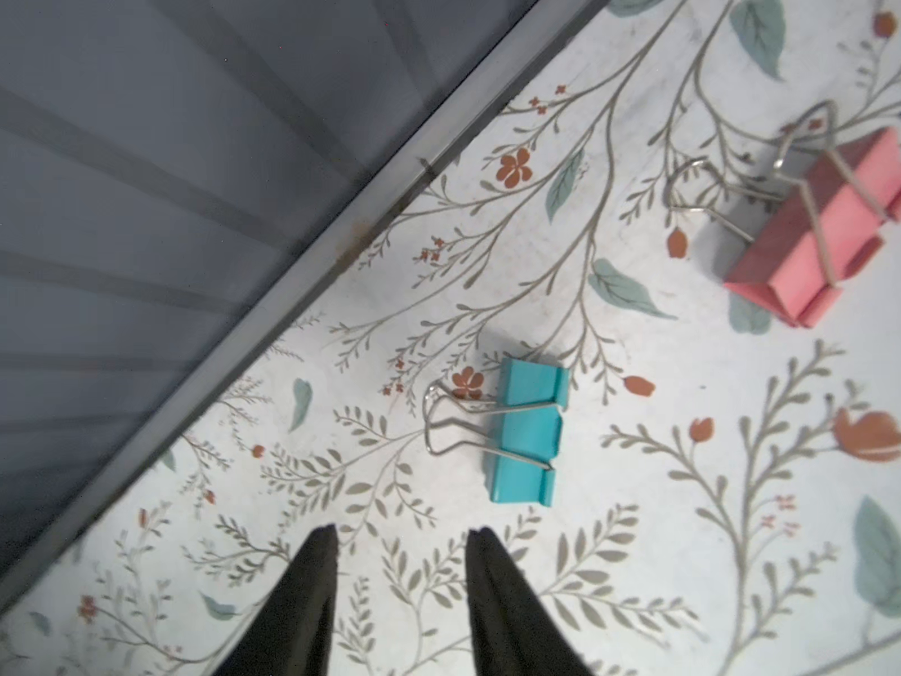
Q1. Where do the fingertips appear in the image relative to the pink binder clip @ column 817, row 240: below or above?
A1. Below.

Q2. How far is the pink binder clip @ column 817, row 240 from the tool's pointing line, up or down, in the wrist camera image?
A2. 2.4 in up.

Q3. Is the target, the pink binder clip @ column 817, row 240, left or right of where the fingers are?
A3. Right.

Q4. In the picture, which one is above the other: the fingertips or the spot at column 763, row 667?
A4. The fingertips.

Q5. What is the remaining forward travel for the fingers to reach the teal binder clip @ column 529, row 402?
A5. About 2.3 in.

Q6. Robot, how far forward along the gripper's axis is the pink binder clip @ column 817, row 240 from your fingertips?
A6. About 1.9 in.

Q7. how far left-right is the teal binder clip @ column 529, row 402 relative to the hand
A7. 1.8 in to the right.

